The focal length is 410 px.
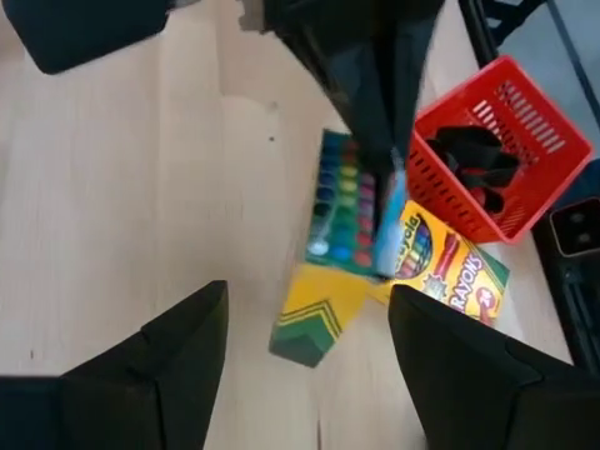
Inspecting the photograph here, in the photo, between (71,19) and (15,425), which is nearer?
(15,425)

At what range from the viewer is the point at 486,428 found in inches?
2.68

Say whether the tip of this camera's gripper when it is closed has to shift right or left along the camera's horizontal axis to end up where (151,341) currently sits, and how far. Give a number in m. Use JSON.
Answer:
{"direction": "left", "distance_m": 0.027}

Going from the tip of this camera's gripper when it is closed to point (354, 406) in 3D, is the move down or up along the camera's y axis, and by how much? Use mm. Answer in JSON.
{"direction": "down", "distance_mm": 93}

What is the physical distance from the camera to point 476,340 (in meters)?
0.075

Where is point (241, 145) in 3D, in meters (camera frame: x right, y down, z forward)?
(-0.043, -0.058, 0.296)

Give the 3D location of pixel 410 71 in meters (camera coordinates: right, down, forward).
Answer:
(0.034, -0.047, 0.128)

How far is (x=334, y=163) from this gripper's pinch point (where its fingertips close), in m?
0.053

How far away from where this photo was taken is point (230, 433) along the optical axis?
0.729ft

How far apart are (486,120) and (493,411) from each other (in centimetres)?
35.3

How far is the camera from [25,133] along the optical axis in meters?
0.243

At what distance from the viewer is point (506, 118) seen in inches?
14.38

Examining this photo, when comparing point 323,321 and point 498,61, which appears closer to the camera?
point 323,321

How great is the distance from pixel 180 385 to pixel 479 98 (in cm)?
36.6

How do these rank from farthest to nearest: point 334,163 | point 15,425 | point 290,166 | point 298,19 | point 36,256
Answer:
point 290,166 → point 36,256 → point 334,163 → point 298,19 → point 15,425

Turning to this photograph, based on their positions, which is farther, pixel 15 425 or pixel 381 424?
pixel 381 424

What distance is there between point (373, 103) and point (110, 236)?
0.599 feet

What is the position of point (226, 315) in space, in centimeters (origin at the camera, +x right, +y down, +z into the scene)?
(-2.0, 2.4, 10.6)

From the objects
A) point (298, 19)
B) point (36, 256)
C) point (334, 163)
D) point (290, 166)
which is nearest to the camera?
point (298, 19)

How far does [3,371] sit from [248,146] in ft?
0.668

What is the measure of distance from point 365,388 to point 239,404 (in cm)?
8.2

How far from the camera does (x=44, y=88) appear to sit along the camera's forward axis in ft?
0.850

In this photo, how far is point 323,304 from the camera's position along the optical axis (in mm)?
126

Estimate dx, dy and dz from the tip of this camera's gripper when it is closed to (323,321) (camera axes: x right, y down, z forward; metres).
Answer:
(0.006, 0.011, 0.022)

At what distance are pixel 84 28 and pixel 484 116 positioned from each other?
0.340 metres

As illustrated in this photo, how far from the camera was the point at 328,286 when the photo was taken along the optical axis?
0.120 metres

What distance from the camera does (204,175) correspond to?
0.276 m
